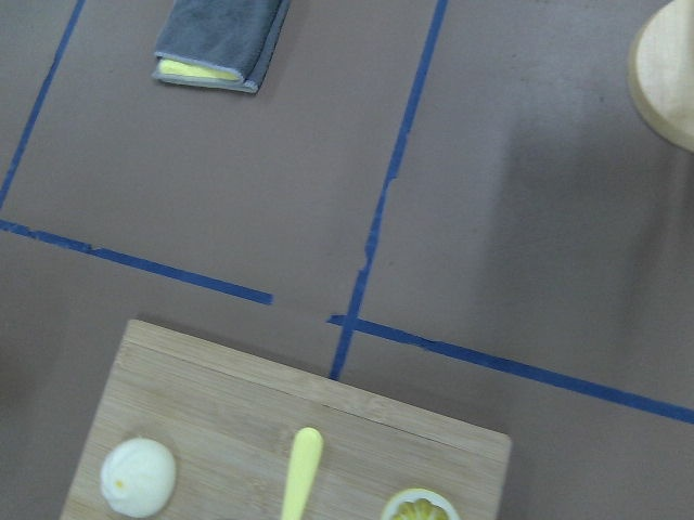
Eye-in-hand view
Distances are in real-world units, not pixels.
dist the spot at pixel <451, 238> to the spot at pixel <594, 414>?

Roughly 16.8 cm

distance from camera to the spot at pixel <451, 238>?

Roughly 41.4 cm

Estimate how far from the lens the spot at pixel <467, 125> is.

Roughly 43.4 cm

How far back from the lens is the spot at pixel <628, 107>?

Roughly 40.9 cm

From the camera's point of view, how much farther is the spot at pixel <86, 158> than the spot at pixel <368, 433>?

Roughly 13.1 cm

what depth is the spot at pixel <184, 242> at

Roughly 46.6 cm

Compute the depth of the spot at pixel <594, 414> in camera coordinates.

Roughly 36.4 cm

